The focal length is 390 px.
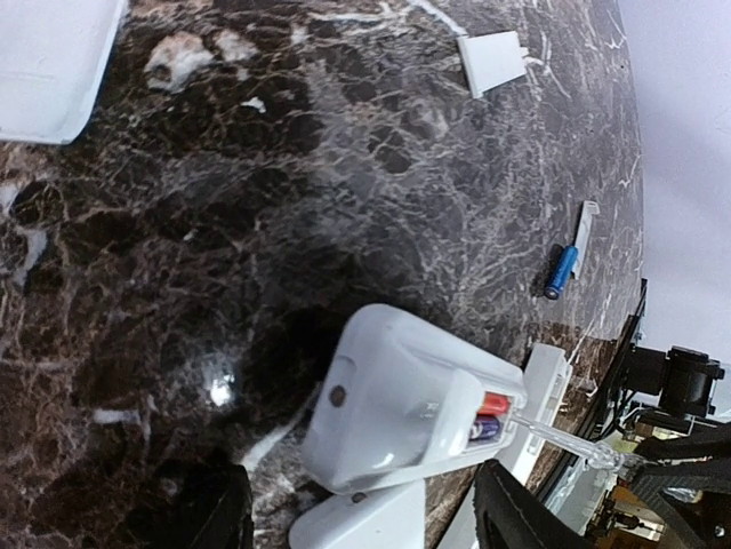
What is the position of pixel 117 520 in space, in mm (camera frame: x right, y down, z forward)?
(-61, 62, 74)

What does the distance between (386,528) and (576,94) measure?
0.292m

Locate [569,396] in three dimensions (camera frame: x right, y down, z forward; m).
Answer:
(0.185, 0.104, 0.294)

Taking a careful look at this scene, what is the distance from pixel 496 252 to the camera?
0.559 feet

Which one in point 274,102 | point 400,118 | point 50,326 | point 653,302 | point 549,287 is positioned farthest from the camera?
point 653,302

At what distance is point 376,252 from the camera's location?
121 mm

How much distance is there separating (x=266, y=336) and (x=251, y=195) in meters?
0.036

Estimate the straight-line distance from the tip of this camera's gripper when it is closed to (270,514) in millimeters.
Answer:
38

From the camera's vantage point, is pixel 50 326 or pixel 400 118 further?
pixel 400 118

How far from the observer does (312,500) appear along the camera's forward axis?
11.6 centimetres

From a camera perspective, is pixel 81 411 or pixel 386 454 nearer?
pixel 81 411

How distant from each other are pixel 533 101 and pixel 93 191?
0.208m

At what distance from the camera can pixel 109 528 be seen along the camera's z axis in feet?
0.237

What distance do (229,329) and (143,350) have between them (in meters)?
0.022

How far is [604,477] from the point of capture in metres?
0.644

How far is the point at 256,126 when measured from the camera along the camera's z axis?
0.089 metres

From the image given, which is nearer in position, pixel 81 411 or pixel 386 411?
pixel 81 411

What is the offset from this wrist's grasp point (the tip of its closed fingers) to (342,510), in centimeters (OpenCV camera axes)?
(-0.7, 2.0, 1.6)

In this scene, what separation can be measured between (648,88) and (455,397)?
2.025 ft

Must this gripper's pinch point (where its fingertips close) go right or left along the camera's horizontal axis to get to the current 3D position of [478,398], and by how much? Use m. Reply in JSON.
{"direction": "right", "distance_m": 0.037}

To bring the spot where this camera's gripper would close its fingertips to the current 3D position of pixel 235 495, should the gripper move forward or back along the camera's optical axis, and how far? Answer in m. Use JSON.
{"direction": "back", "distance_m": 0.017}

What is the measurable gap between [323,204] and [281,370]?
0.046 meters

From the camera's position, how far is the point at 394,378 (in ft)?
0.303

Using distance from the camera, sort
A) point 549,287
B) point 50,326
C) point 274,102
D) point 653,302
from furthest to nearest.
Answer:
point 653,302
point 549,287
point 274,102
point 50,326

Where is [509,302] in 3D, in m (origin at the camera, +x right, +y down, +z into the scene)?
(0.077, 0.013, 0.186)

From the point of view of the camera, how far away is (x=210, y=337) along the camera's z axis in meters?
0.089

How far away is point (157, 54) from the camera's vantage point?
0.070m
